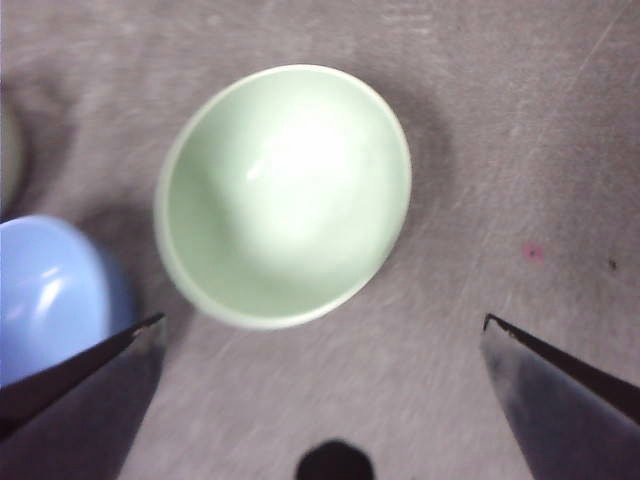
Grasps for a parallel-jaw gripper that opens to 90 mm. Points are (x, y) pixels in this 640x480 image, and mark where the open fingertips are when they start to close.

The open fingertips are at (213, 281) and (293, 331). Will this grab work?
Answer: No

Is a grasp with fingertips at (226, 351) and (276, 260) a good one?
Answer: Yes

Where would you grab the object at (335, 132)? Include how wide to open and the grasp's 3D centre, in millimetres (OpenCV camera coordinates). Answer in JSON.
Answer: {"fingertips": [[313, 183], [384, 93]], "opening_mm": 65, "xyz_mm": [12, -57, 256]}

